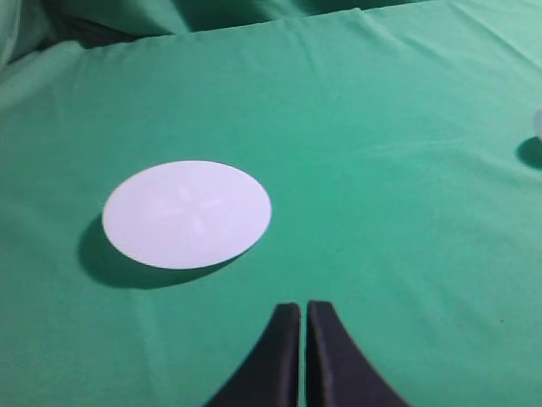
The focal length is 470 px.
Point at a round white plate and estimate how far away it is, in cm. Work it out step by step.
Position in the image: (182, 215)
Endpoints: (103, 215), (271, 215)
Apparent size = 271 - 103 = 168 px
Actual size ≈ 11.8 cm
Distance from the camera = focal length × actual size / apparent size = 470 × 11.8 / 168 = 33.0 cm
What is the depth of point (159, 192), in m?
0.355
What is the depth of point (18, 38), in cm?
58.8
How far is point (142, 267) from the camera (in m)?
0.310
